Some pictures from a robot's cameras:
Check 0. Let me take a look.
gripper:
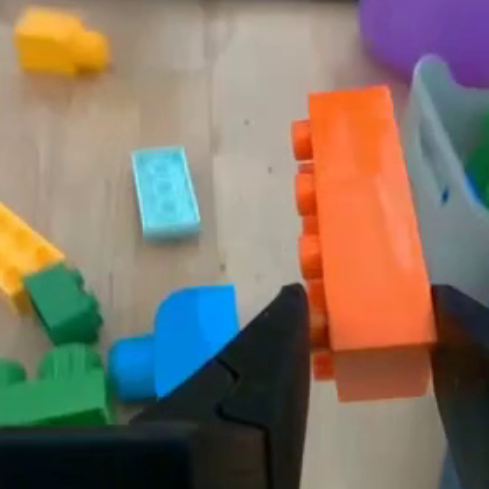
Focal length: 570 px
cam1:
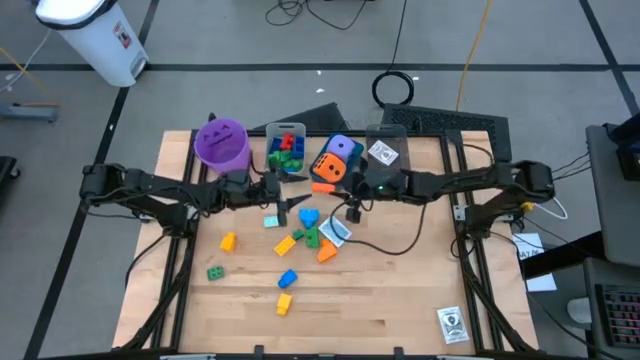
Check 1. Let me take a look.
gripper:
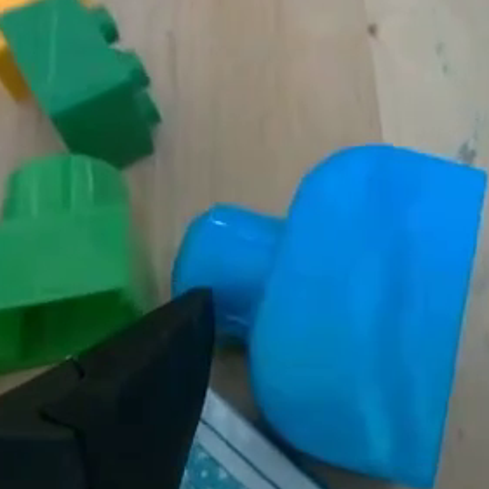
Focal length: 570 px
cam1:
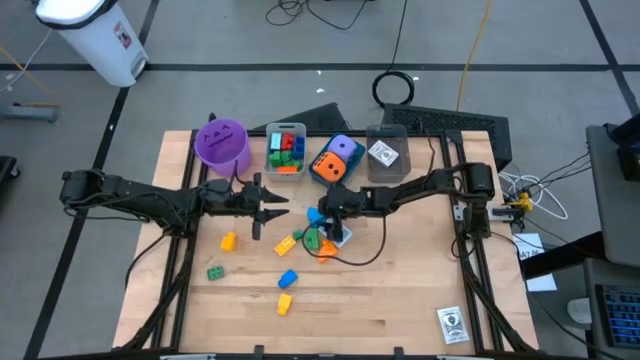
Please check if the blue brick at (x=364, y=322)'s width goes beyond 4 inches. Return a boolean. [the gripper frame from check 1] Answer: false
